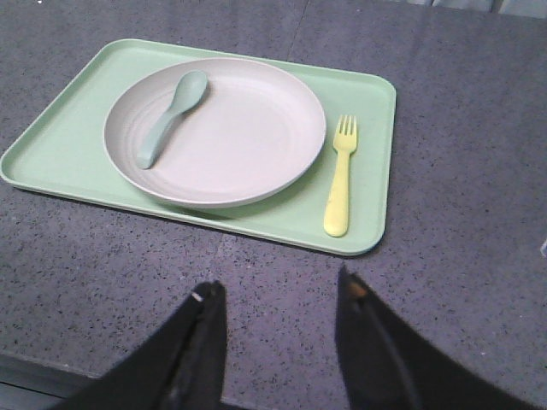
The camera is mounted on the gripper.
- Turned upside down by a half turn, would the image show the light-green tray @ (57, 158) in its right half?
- Yes.
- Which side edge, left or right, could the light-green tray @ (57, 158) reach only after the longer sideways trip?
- Right.
